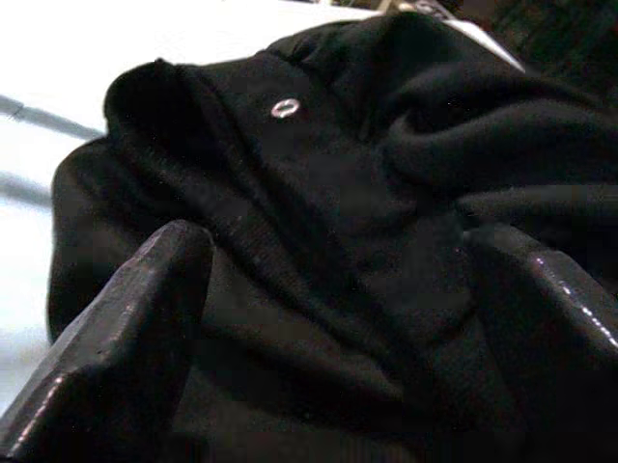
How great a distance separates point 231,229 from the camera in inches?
5.23

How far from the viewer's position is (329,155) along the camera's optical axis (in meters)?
0.148

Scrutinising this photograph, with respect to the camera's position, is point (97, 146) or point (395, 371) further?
point (97, 146)

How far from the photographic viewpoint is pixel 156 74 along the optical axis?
0.147 m

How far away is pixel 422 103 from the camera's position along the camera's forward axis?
0.151m

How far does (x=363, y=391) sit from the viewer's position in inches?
4.11

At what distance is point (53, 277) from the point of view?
11.6 centimetres

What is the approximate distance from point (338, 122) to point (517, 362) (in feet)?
0.374

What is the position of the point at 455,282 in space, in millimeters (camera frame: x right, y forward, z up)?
(41, 110, -16)

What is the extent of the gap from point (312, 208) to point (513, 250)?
0.064 metres

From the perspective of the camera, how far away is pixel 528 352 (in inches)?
2.94

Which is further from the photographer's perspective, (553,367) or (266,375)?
(266,375)

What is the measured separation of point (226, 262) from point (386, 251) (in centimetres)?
5.2

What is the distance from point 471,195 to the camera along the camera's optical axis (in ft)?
0.434

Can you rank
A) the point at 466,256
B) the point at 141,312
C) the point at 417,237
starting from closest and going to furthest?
the point at 141,312 < the point at 466,256 < the point at 417,237

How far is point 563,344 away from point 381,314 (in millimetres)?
50

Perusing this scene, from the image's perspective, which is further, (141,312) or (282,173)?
(282,173)

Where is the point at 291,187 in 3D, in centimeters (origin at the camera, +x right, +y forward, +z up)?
(-0.6, 13.5, 1.3)

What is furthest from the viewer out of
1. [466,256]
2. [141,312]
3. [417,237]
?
[417,237]

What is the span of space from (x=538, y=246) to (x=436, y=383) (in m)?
0.044

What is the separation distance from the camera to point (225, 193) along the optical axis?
0.142 metres

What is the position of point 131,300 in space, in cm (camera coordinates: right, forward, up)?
(-2.9, 6.4, -1.2)

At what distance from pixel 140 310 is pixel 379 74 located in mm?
145
